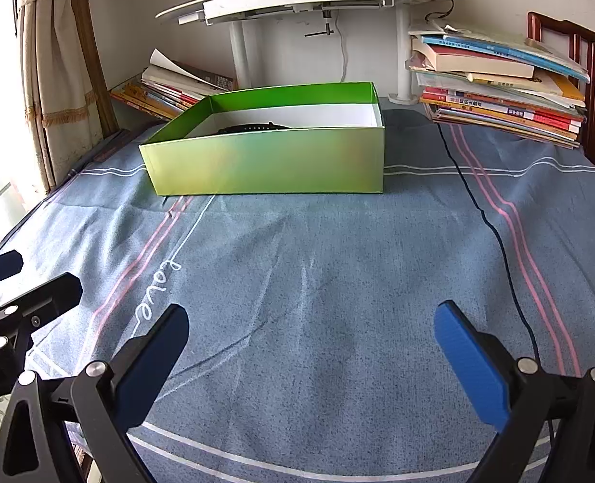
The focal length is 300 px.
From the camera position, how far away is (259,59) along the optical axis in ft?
1.953

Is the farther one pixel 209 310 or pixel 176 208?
pixel 176 208

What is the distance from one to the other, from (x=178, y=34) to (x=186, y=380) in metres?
0.759

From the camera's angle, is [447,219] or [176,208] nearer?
[447,219]

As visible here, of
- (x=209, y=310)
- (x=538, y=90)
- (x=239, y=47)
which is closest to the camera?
(x=209, y=310)

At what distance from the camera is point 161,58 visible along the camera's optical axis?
0.451 metres

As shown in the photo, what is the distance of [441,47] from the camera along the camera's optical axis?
1.063 ft

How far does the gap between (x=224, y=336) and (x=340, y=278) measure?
9.5 centimetres

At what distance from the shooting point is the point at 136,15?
0.518 m

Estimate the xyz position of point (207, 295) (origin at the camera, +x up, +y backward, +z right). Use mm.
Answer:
(-43, -224, -71)

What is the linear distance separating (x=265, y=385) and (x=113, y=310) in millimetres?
150

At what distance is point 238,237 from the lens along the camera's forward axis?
0.271 meters

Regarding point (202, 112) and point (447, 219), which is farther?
point (202, 112)

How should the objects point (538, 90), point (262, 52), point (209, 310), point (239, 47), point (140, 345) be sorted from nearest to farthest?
point (140, 345), point (209, 310), point (538, 90), point (239, 47), point (262, 52)

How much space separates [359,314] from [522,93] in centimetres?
42.1

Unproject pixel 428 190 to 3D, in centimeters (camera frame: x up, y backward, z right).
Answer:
(5.4, -29.1, 13.9)

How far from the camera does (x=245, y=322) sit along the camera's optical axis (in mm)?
201

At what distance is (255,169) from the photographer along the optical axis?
29.8 cm

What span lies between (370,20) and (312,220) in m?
0.512

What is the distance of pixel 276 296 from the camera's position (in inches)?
8.49

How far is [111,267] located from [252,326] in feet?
0.559

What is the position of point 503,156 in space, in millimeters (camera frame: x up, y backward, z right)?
(114, -325, 285)

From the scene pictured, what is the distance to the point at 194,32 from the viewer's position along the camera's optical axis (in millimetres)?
562
